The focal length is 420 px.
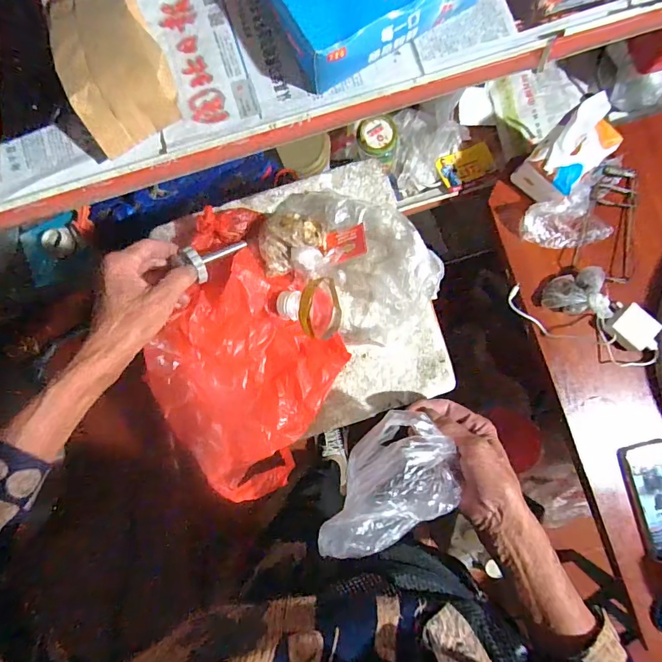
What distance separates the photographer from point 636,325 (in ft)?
2.10

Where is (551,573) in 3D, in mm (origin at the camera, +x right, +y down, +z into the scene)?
(187, 205, 355)

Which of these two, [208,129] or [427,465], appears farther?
[208,129]

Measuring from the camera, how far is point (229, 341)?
0.45 meters

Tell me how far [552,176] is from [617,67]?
30.1cm

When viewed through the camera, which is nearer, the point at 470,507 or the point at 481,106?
the point at 470,507

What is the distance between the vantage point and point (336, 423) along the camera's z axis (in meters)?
0.47

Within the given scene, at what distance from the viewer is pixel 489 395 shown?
0.94 meters

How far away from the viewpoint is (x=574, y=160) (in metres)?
0.62

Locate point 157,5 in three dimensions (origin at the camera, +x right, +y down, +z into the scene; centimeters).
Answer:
(-18.1, -34.1, 43.8)

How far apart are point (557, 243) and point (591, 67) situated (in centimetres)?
35.4

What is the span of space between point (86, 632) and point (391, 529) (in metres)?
0.41

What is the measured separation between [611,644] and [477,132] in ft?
2.50

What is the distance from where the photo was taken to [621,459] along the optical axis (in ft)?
2.10

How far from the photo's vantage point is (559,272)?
67.8 cm

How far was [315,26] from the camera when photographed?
0.38 meters

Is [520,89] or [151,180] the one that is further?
[520,89]

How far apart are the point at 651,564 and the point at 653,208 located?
21.85 inches

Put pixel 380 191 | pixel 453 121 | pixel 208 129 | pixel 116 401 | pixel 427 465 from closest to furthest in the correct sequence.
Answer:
pixel 427 465
pixel 208 129
pixel 380 191
pixel 116 401
pixel 453 121

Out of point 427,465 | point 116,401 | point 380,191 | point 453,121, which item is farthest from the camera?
point 453,121

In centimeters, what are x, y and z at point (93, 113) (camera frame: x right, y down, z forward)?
(-21.9, -20.1, 38.6)

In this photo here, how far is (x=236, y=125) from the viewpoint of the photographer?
423 millimetres

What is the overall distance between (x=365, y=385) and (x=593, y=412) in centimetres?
41.6
